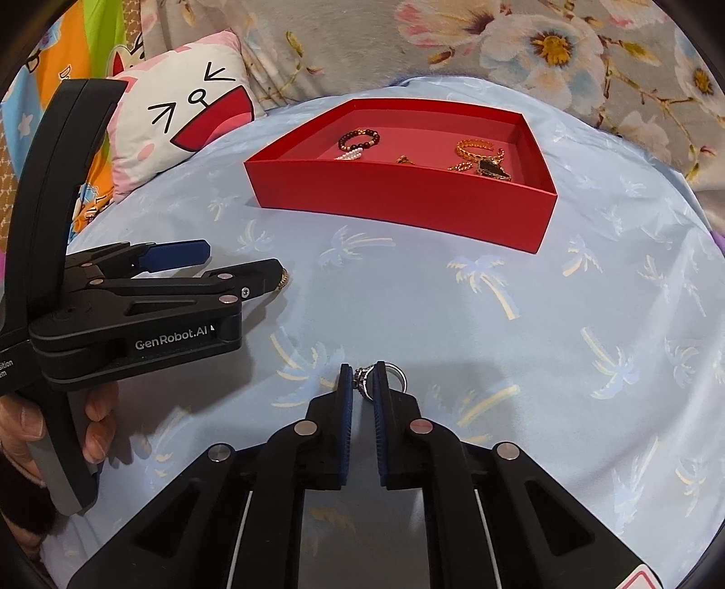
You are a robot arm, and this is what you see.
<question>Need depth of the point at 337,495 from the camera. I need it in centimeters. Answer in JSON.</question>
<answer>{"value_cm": 9.5}</answer>
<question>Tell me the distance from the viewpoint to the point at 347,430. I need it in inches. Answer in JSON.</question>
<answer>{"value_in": 3.2}</answer>
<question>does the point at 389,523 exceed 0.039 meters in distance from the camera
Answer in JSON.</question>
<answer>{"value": true}</answer>
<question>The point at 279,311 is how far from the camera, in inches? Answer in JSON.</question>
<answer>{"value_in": 6.3}</answer>
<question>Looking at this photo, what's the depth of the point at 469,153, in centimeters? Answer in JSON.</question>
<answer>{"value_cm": 26.0}</answer>
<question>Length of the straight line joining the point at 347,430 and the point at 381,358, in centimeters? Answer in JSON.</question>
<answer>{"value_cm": 5.6}</answer>
